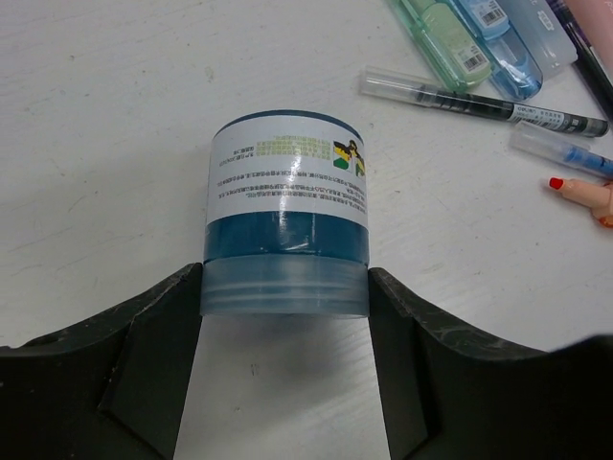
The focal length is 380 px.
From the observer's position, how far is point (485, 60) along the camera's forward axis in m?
0.20

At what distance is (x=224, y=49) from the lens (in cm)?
19.9

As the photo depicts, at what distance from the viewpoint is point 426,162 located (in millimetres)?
202

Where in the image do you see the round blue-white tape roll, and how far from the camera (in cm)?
(285, 211), 12.4 cm

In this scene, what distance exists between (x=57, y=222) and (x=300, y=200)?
5.01 inches

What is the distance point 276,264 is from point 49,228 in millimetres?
126

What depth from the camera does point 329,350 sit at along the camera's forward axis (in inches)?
7.18

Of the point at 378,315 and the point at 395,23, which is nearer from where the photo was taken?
the point at 378,315

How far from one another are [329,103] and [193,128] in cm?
7.3

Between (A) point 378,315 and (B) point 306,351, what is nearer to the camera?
(A) point 378,315

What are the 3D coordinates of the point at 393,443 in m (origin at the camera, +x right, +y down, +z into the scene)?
(0.027, 0.060, 0.107)

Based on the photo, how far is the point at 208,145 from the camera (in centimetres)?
19.1

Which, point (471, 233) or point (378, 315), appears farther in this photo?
point (471, 233)

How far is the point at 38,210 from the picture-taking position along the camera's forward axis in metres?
0.18

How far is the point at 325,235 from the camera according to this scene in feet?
0.41

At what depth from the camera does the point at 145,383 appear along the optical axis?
0.09m

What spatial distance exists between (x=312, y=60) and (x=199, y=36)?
0.202 feet

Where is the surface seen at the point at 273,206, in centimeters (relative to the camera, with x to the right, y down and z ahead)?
(-0.9, -0.9, 12.4)
